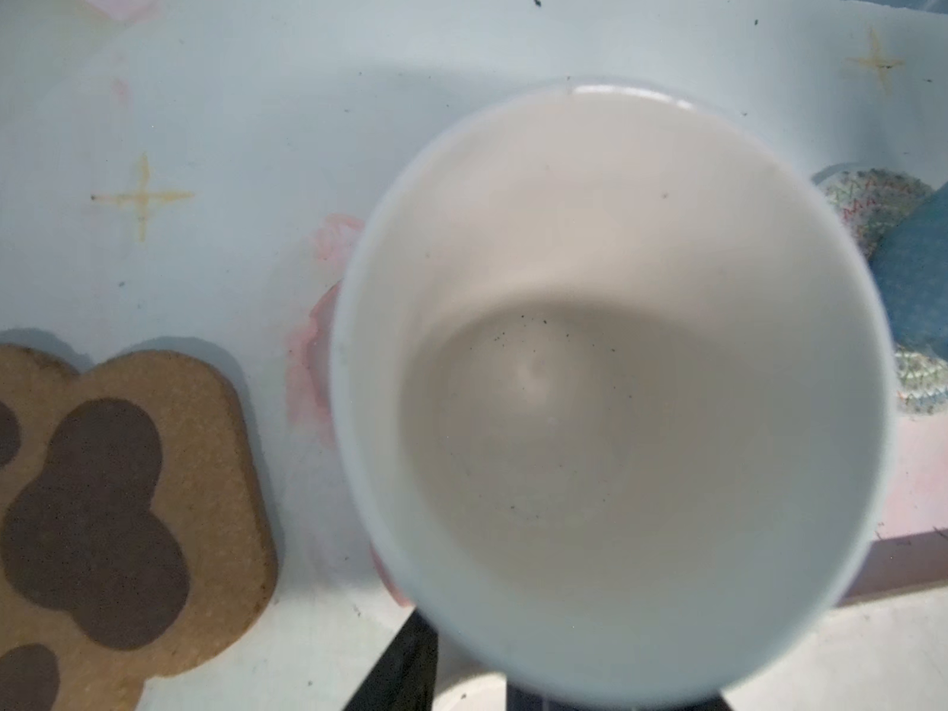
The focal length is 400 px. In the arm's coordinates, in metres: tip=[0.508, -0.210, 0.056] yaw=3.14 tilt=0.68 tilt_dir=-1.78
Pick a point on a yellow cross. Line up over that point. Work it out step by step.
Yellow cross: pixel (140, 198)
Going straight down, the gripper lands at: (508, 575)
Error right in the picture: about -0.123 m
Error up in the picture: about 0.117 m
Picture right, in the arm's axes = (cos(yaw), sin(yaw)) = (cos(3.14), sin(3.14)) = (-1.000, 0.002)
Picture up, in the arm's axes = (-sin(yaw), cos(yaw)) = (-0.002, -1.000)
Move = error right * picture right + error up * picture up = -0.123 * (-1.000, 0.002) + 0.117 * (-0.002, -1.000) = (0.123, -0.117) m
Target = tip + move = (0.508, -0.210) + (0.123, -0.117) = (0.631, -0.327) m
Distance to move = sqrt(0.123^2 + (-0.117)^2) = 0.170 m
Lined up before the move (within 0.02 m)? 0.170 >= 0.02, so no
